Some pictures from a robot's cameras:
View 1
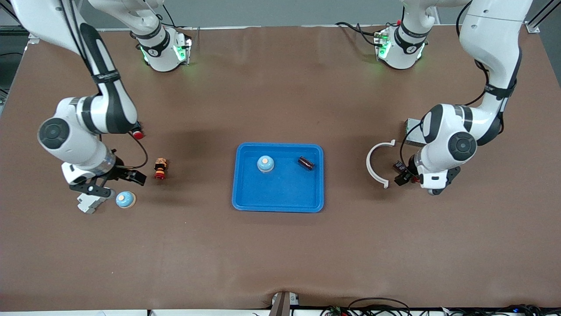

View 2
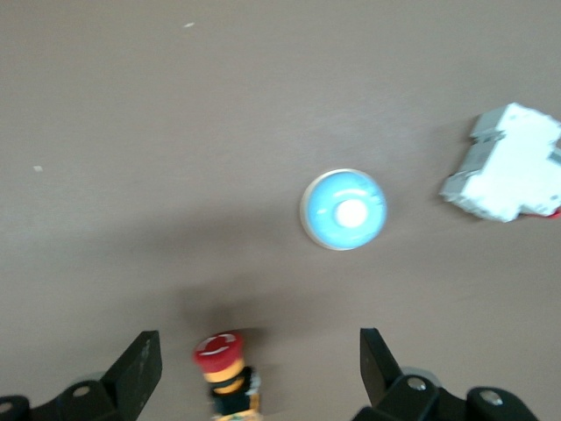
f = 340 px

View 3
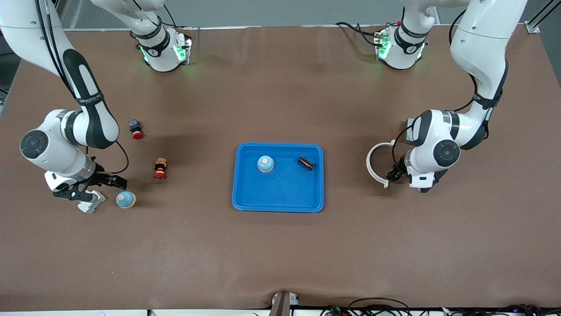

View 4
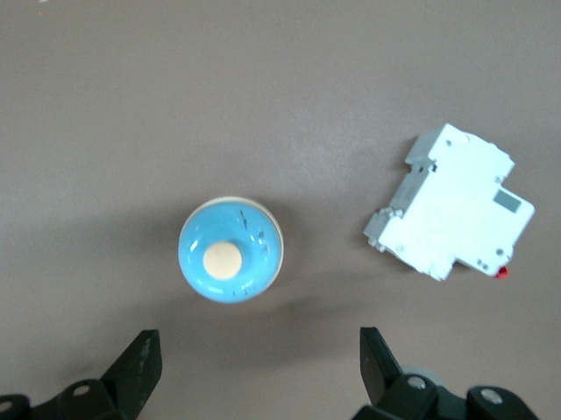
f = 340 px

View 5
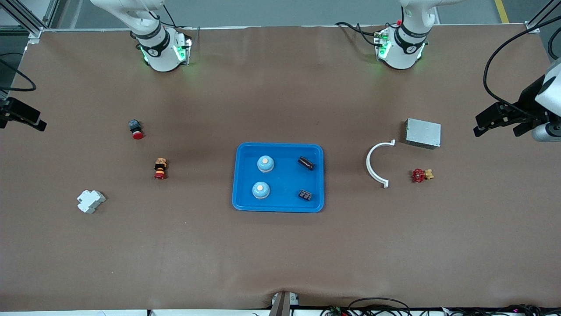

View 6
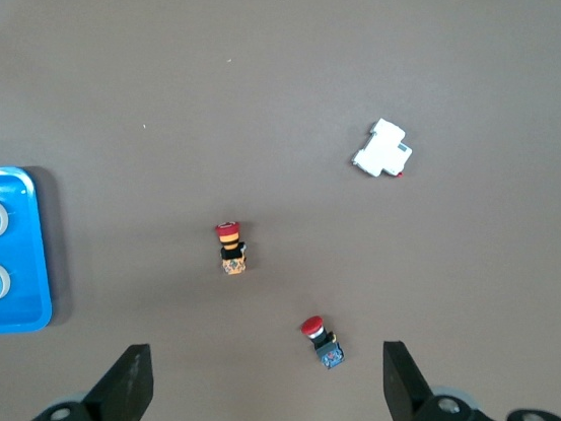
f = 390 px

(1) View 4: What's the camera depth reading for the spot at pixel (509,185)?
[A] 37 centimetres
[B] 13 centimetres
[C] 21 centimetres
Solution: C
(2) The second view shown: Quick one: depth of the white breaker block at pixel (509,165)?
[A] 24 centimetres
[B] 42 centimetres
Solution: A
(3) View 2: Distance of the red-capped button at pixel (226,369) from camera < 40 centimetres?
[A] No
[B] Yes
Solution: B
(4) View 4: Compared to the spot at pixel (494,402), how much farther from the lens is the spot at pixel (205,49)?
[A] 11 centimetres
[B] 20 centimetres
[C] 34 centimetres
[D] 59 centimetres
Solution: A
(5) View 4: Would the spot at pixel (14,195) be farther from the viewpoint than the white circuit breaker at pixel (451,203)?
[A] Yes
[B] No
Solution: A
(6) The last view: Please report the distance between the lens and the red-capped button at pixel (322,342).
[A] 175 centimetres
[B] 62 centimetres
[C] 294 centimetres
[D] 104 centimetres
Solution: B
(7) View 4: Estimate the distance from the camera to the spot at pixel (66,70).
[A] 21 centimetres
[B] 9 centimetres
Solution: A
